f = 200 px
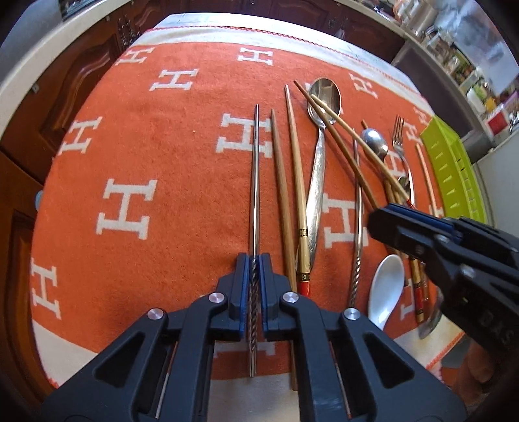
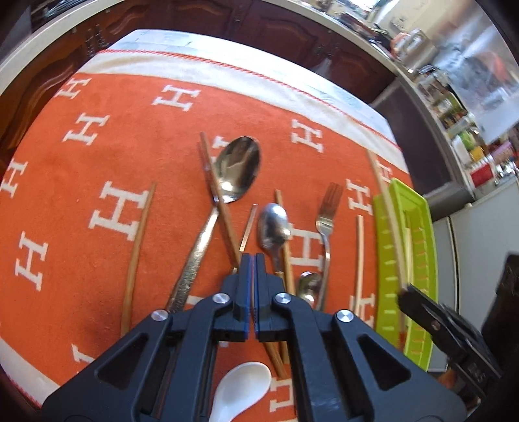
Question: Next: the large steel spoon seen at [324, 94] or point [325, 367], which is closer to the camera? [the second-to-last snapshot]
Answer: point [325, 367]

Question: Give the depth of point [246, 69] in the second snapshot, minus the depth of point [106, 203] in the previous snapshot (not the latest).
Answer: 15.0 cm

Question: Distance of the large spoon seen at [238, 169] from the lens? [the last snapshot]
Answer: 17.5 cm

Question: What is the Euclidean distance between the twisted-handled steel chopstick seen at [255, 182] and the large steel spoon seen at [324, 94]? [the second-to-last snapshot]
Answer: 13.2 cm

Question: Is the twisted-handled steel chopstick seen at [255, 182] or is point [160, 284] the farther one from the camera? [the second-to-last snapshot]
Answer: the twisted-handled steel chopstick seen at [255, 182]

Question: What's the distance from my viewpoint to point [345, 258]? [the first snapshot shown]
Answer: 14.4 cm

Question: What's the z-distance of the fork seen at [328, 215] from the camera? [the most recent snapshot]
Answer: 21.2 cm

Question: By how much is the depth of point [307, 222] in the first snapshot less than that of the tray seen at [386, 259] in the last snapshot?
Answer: 6.2 cm

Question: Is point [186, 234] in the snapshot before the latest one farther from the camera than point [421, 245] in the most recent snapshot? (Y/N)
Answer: N

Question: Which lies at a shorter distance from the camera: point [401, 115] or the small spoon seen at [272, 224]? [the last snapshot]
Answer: the small spoon seen at [272, 224]

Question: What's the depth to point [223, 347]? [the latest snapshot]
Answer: 12.9 cm

